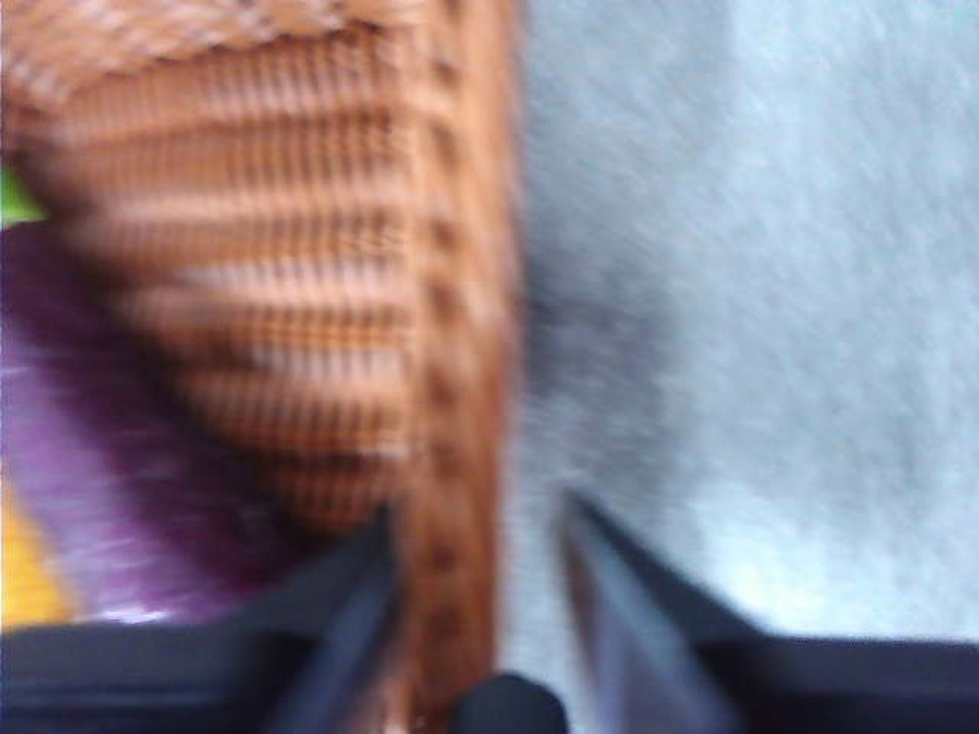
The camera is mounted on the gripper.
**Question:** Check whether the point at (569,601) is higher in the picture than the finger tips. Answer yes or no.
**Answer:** No.

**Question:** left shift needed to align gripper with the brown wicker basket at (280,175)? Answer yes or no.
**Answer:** yes

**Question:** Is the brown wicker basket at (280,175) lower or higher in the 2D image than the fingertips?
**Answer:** The brown wicker basket at (280,175) is higher in the 2D image.

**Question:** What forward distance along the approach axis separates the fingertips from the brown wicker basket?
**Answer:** 0.051 metres more.

